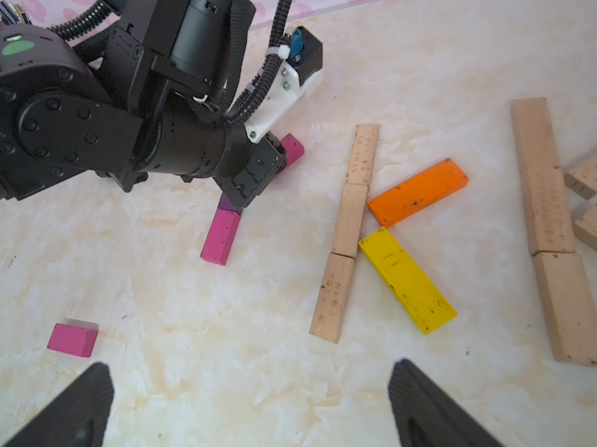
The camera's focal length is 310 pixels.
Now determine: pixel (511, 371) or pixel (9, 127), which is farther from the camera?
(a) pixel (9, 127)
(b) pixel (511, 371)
(b) pixel (511, 371)

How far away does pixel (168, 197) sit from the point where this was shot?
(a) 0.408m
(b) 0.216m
(a) 0.408m

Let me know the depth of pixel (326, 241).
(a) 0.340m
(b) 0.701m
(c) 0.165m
(a) 0.340m

